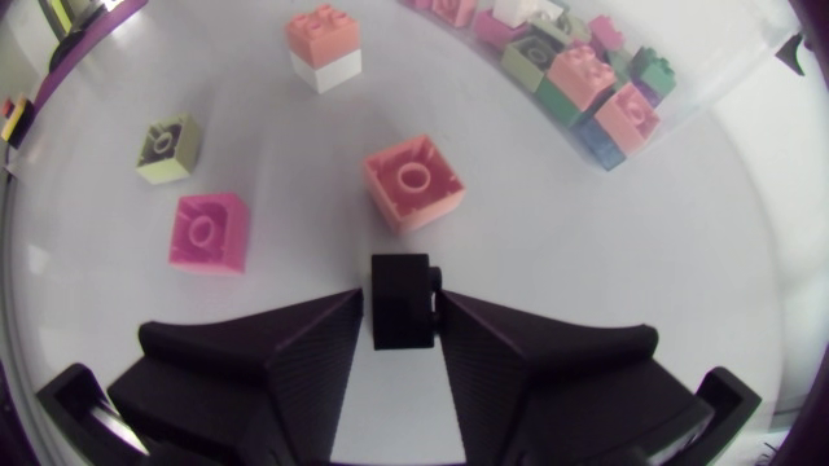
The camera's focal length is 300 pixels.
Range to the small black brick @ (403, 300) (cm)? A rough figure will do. 10cm
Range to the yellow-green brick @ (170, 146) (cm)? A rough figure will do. 12cm
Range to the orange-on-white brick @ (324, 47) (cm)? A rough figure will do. 13cm
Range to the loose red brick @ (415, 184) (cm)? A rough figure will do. 12cm
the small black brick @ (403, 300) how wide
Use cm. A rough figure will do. 2cm
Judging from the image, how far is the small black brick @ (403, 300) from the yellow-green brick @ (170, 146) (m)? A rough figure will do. 0.14m
